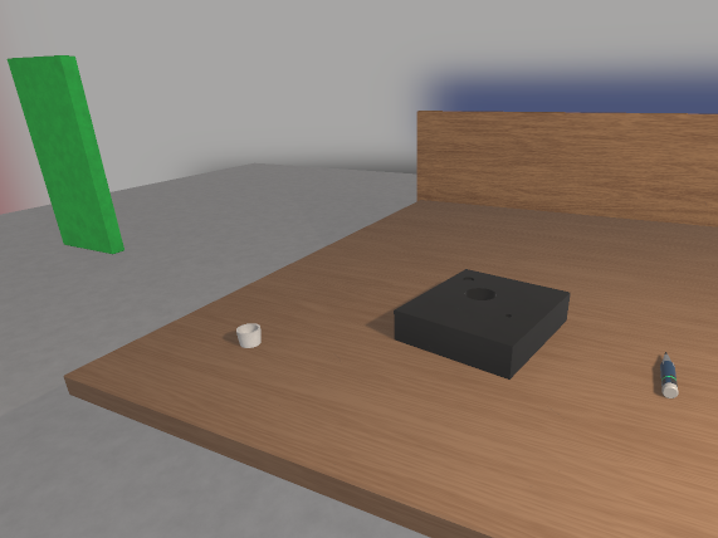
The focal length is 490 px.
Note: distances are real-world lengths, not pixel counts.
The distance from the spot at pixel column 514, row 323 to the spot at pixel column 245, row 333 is 337 mm.
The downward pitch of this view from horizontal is 20 deg.
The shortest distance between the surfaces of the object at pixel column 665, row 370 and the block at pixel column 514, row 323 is 132 mm.
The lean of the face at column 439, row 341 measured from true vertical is 0 deg.
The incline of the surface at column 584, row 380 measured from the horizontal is 0 deg.
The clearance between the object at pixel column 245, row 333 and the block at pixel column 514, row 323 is 175 mm.
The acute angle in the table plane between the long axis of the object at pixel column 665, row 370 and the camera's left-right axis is 62 deg.
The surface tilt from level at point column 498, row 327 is 0 deg.
